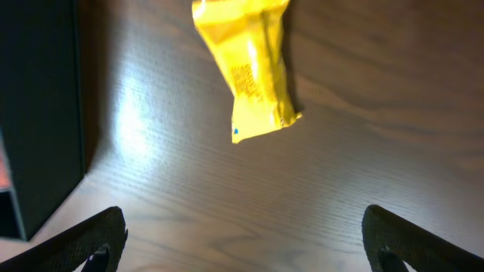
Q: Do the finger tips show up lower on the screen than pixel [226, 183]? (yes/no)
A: Yes.
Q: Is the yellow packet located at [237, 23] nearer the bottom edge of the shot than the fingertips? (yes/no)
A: No.
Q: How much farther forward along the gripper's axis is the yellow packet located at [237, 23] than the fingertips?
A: Around 0.108 meters to go.
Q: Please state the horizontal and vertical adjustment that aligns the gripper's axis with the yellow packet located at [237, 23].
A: The gripper should go 0.002 meters to the left and 0.071 meters up.
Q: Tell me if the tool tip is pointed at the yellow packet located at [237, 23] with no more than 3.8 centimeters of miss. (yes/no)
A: No.
